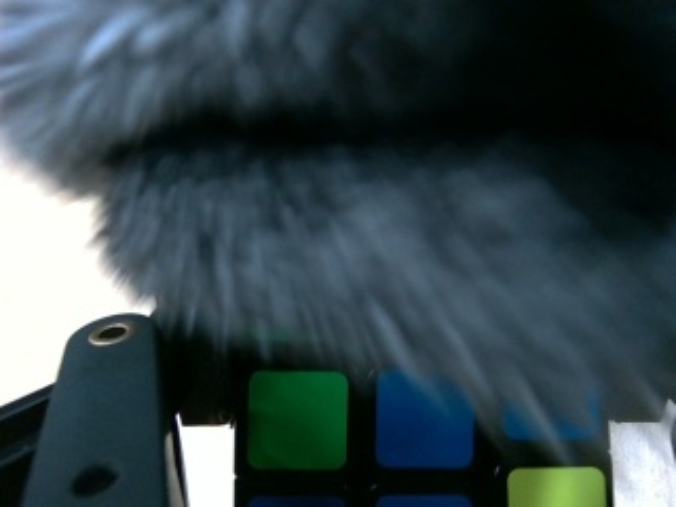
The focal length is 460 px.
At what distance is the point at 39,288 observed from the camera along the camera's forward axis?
256 millimetres

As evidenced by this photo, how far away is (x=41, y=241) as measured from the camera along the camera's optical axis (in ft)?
0.896

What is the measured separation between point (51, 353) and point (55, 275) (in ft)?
0.150

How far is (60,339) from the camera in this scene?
0.776 feet

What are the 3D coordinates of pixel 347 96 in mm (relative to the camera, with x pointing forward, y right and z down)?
(64, 1, -22)

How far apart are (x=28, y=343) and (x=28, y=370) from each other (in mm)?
15

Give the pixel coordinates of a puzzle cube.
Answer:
(425, 434)

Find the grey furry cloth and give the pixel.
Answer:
(436, 231)

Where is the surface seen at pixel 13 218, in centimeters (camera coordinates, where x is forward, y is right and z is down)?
(28.9, -19.3, -2.1)

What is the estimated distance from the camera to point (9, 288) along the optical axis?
262mm

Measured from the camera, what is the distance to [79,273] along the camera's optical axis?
0.254m

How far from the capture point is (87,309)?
9.48 inches

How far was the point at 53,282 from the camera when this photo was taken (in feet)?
0.840

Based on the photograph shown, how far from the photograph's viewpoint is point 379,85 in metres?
0.062
